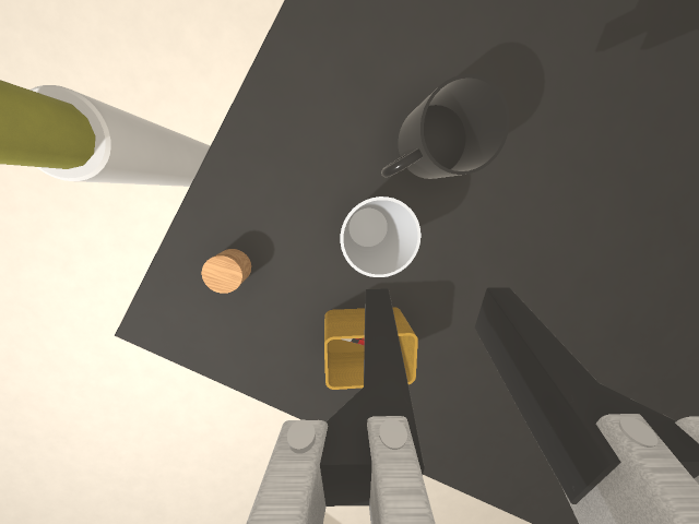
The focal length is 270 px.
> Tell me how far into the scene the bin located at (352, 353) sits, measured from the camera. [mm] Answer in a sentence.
From the lens, the bin located at (352, 353) is about 377 millimetres away.
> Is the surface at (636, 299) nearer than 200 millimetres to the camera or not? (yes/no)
No
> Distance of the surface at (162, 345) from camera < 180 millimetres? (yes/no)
No
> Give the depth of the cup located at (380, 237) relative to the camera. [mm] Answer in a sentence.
The cup located at (380, 237) has a depth from the camera of 341 millimetres.
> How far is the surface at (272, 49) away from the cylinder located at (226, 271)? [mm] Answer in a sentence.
Between the surface at (272, 49) and the cylinder located at (226, 271), the distance is 240 millimetres.
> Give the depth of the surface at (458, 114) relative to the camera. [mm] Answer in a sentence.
The camera's distance to the surface at (458, 114) comes out to 310 millimetres.
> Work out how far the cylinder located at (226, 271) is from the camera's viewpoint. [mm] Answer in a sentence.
The depth of the cylinder located at (226, 271) is 301 millimetres.
